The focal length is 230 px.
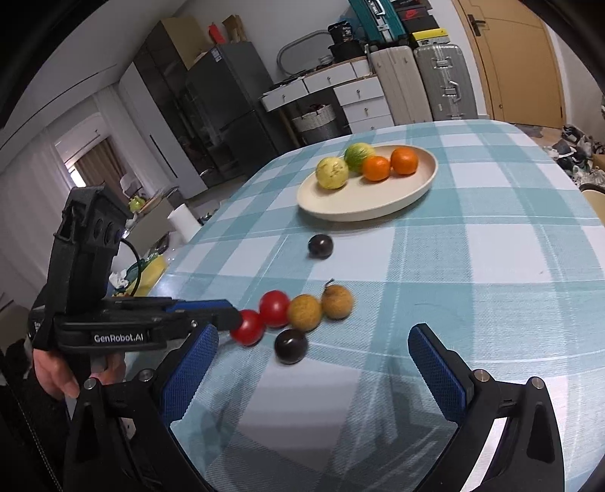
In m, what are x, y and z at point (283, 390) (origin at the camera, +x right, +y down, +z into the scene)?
(-0.022, 0.096, 0.155)

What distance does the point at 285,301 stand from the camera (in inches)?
7.82

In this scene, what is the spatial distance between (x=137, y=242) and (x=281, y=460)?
1.340 m

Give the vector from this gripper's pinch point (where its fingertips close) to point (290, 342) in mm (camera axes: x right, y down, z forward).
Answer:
(-18, 23, 35)

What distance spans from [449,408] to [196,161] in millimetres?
3380

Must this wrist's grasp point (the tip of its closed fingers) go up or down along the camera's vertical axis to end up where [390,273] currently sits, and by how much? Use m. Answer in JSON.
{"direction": "up", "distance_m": 0.027}

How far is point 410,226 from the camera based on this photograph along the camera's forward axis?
8.88 inches

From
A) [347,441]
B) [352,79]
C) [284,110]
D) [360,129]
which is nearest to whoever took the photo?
[347,441]

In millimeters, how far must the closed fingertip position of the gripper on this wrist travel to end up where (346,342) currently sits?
50

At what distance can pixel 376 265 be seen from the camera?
0.681 ft

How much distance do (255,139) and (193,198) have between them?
1715 millimetres

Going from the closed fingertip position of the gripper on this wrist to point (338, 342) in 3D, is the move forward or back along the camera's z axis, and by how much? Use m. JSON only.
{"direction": "forward", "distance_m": 0.040}

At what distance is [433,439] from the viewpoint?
0.303 ft

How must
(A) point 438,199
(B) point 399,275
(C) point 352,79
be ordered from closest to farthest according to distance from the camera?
(B) point 399,275
(A) point 438,199
(C) point 352,79

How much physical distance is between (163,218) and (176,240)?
18.61 inches

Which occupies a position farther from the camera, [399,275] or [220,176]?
[220,176]

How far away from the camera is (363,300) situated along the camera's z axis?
0.187m

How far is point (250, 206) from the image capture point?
426 mm

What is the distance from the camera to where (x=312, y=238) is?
242mm

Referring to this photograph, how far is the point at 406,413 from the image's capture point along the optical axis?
11.2 cm

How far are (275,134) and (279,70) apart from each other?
0.749 m

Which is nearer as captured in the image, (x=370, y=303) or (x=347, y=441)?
(x=347, y=441)

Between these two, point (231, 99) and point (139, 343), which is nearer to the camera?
point (139, 343)

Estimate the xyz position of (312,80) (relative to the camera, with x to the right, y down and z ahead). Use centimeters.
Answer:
(-0.7, -148.2, 147.2)

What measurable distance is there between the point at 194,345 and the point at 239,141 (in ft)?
8.334

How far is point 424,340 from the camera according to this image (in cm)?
9.2

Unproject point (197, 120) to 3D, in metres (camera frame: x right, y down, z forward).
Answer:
(-1.389, -1.696, 2.152)
